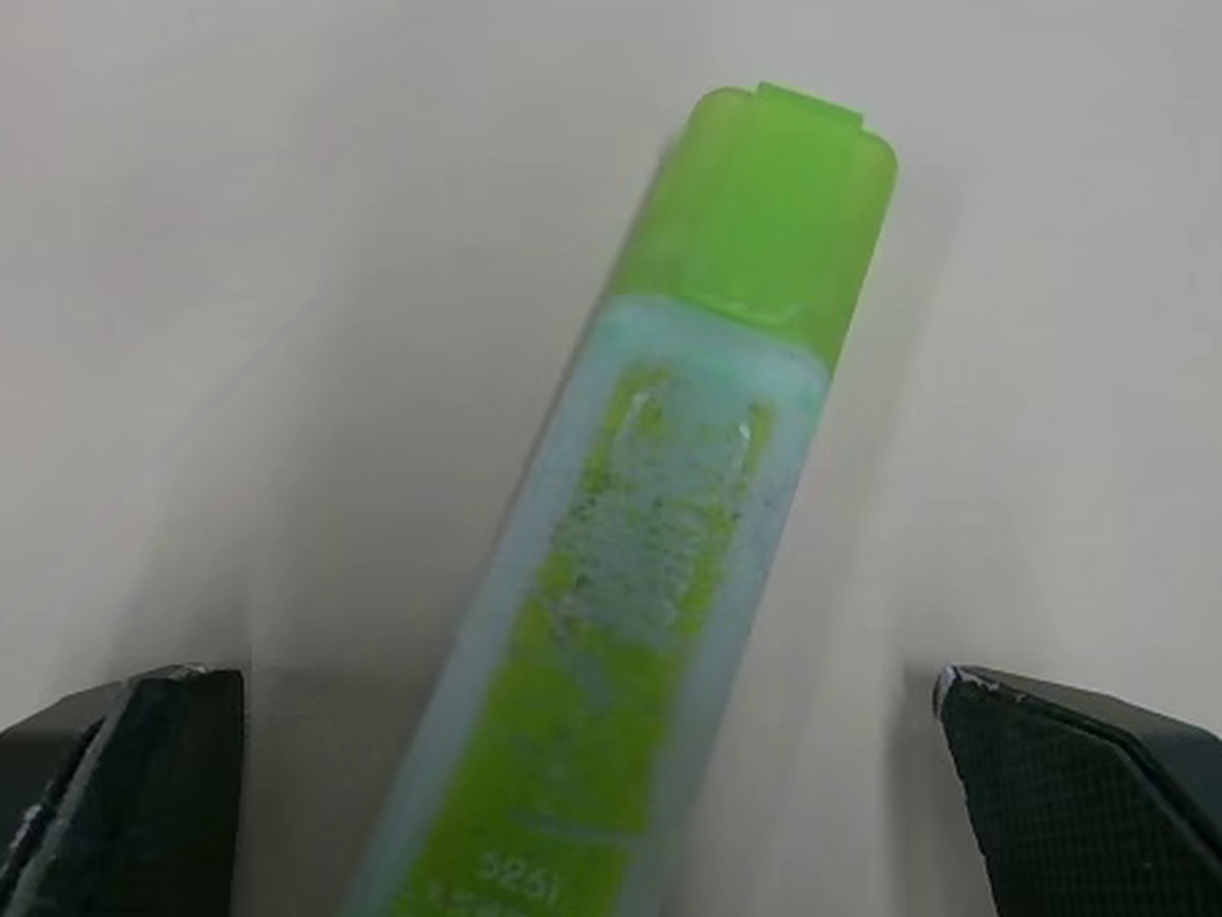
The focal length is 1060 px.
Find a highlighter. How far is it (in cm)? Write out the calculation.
Pixel: (676, 489)
Opposite edges: (493, 558), (743, 647)
Apparent size = sqrt((743 - 493)^2 + (647 - 558)^2) = 265 px
Real size: about 2.3 cm
Distance from the camera = focal length * real size / apparent size = 1060 * 2.3 / 265 = 9.2 cm
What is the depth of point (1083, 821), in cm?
7.7
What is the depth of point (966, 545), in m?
0.11
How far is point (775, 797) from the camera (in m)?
0.10
